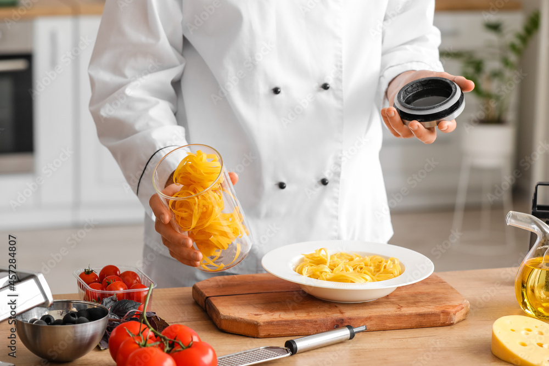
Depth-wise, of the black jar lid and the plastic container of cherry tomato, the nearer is the plastic container of cherry tomato.
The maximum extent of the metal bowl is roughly 0.4 feet.
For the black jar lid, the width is 0.3 feet.
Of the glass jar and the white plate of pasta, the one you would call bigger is the white plate of pasta.
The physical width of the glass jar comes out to 0.3 feet.
